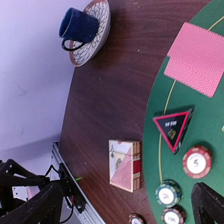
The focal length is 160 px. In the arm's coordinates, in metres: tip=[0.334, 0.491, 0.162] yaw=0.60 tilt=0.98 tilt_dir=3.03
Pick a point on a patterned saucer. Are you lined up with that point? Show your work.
Patterned saucer: at (99, 18)
Where the gripper would land, going straight down: (202, 164)
Gap right in the image ≈ -0.226 m
Gap up in the image ≈ 0.356 m
Image right, in the arm's axes = (cos(yaw), sin(yaw)) = (cos(0.60), sin(0.60)) = (0.825, 0.565)
Image up, in the arm's axes = (-sin(yaw), cos(yaw)) = (-0.565, 0.825)
Move = gap right × image right + gap up × image up = -0.226 × (0.825, 0.565) + 0.356 × (-0.565, 0.825) = (-0.388, 0.166) m
Target = tip + move = (0.334, 0.491) + (-0.388, 0.166) = (-0.054, 0.657) m
Length of the move = √((-0.388)² + 0.166²) = 0.422 m
Lined up (within 0.02 m)? 0.422 ≥ 0.02, so no
